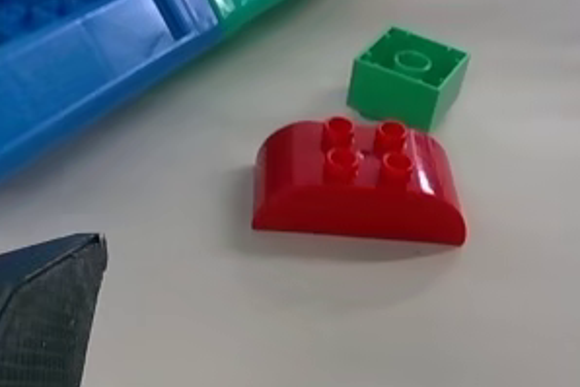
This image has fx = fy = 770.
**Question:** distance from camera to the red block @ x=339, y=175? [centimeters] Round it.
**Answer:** Depth: 21cm.

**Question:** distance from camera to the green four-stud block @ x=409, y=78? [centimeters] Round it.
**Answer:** Depth: 26cm.

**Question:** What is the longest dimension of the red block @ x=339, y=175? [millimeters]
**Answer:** Approximately 59mm.

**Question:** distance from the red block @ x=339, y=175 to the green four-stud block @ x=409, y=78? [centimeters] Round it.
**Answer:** Roughly 6cm in a straight line.

